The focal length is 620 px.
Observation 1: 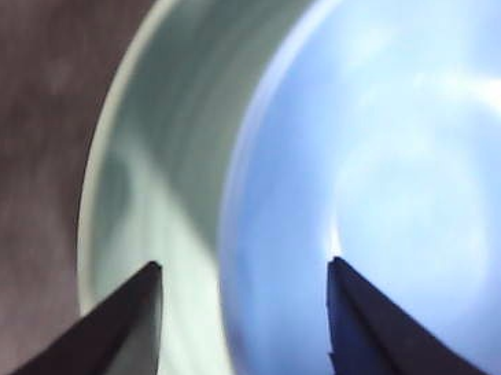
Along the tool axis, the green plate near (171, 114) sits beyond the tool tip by 4.0cm.
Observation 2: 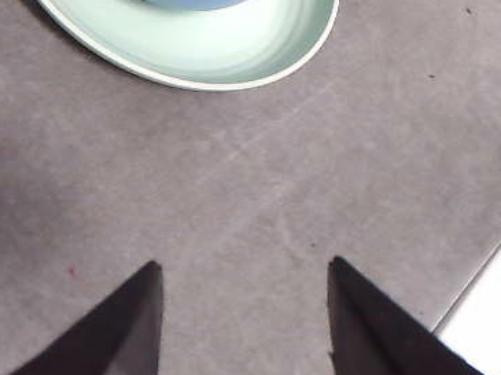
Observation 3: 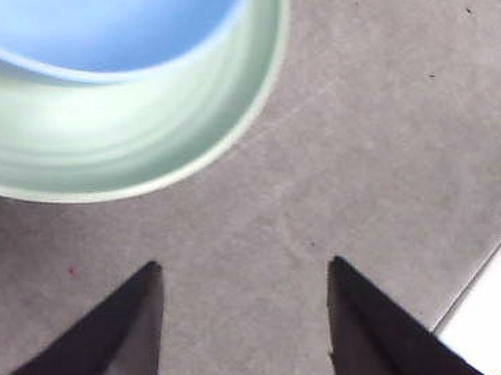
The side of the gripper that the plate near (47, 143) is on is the left.
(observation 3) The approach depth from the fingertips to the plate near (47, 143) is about 10.2cm.
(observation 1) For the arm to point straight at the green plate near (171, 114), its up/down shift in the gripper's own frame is 2.0cm up.
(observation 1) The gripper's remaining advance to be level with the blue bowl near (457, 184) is 5.2cm.
